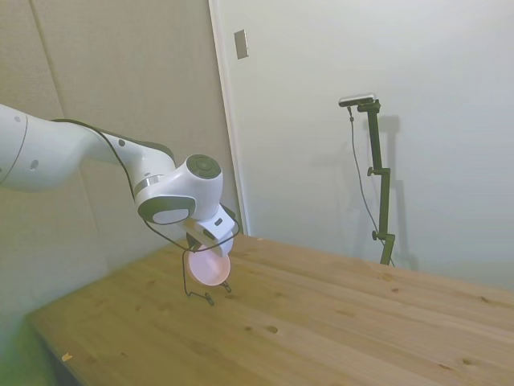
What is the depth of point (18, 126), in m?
0.411
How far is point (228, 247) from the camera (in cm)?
74.5
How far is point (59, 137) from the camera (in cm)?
45.8
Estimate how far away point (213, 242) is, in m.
0.752
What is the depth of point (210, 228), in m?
0.700
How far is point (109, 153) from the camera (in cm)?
59.9
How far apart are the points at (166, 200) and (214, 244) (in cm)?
20.2
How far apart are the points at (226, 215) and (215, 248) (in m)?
0.090
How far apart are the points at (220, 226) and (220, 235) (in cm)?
2.1
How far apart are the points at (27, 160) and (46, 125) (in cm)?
6.2
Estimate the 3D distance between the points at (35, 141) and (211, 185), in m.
0.290
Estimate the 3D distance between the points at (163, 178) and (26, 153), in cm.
22.9
